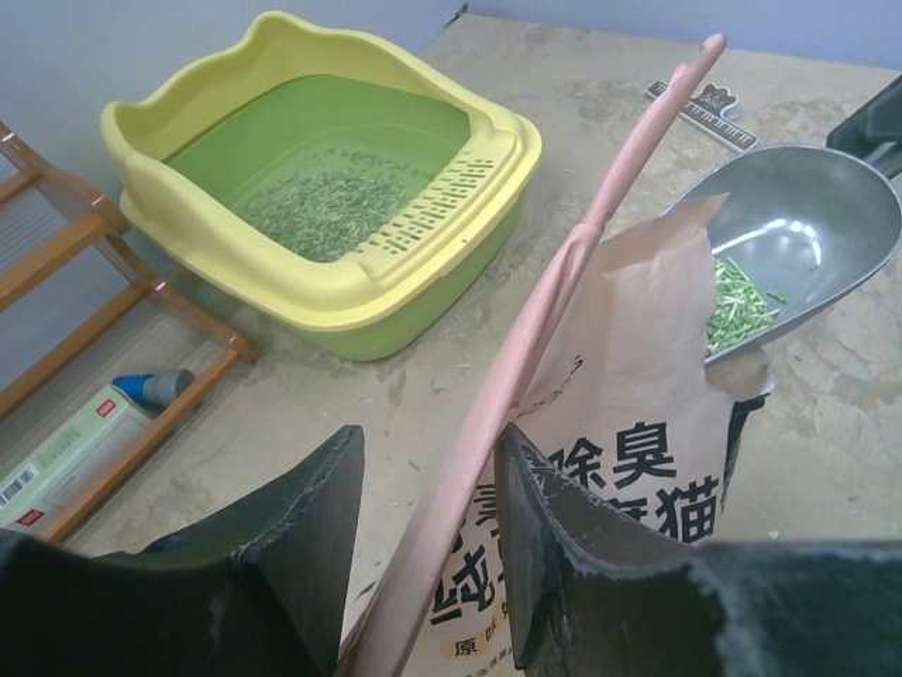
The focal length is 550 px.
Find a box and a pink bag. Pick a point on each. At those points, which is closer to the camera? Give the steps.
Box: pixel (58, 471), depth ≈ 38.8 cm
Pink bag: pixel (415, 588), depth ≈ 11.7 cm
Comparison: 11.7 < 38.8
Answer: pink bag
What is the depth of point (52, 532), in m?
0.388
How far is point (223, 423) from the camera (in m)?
0.454
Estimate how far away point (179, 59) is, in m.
0.551
